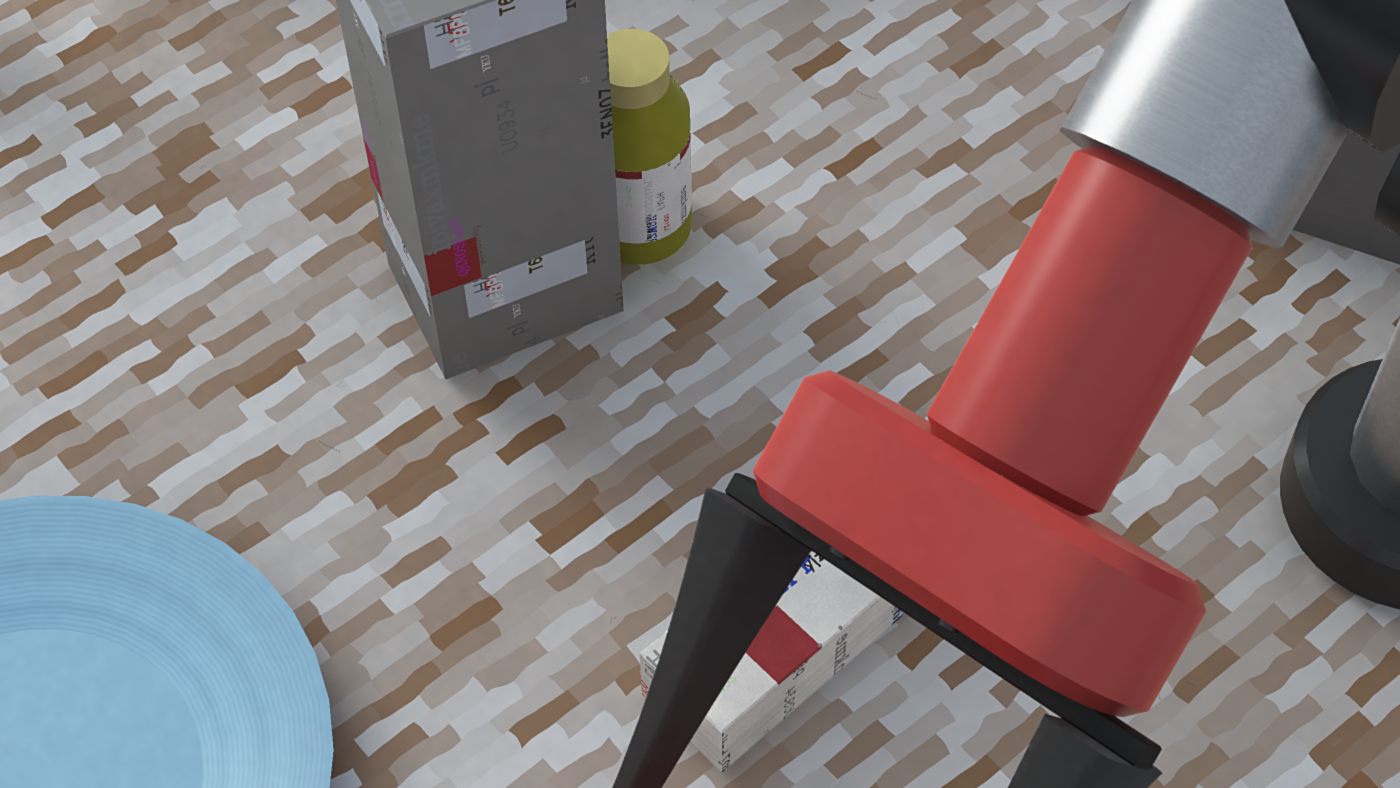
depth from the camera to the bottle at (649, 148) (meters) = 0.928
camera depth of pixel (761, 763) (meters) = 0.863
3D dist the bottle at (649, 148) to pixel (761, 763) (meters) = 0.245
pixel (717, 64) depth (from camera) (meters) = 1.050
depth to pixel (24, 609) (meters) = 0.893
